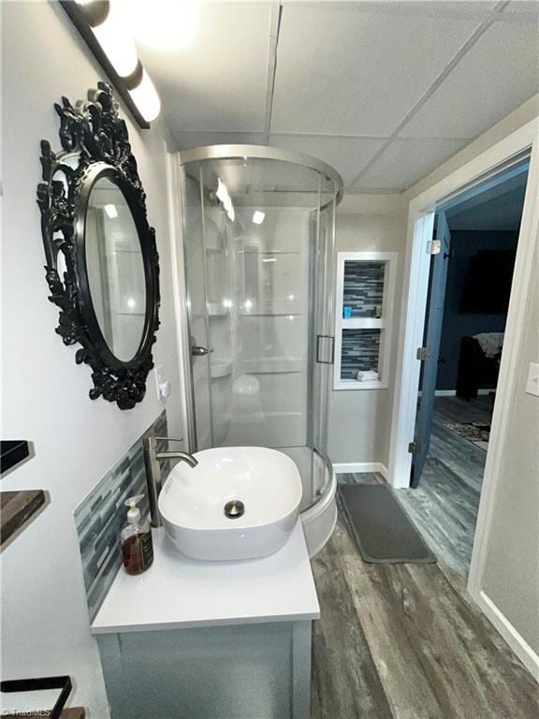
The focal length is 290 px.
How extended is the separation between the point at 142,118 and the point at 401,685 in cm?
239

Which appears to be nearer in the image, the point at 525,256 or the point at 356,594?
the point at 525,256

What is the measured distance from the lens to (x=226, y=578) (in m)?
0.86

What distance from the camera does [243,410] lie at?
7.13ft

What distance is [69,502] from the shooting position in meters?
0.67

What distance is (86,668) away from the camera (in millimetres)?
713

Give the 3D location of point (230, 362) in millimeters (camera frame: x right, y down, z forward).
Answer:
(-278, 23, 2088)

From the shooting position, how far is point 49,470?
2.00ft

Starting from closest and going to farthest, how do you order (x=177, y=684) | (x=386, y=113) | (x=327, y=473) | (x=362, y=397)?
(x=177, y=684), (x=386, y=113), (x=327, y=473), (x=362, y=397)

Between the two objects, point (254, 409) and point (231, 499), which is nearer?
point (231, 499)

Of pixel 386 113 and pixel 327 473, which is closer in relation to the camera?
pixel 386 113

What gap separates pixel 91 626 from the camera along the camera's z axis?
2.40 ft

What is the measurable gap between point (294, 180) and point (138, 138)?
37.7 inches

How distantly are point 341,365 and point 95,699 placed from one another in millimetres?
2222

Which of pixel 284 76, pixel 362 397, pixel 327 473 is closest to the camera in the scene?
pixel 284 76

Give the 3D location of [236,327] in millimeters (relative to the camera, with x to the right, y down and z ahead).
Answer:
(-237, -231, 2082)

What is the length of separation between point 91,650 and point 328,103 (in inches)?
80.6

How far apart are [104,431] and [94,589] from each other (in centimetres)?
40

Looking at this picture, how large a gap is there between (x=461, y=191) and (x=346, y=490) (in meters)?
2.21

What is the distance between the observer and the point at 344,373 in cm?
256

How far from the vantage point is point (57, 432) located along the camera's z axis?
0.64 metres

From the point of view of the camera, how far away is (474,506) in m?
2.20

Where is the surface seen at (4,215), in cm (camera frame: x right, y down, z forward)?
(-47, -25, 51)
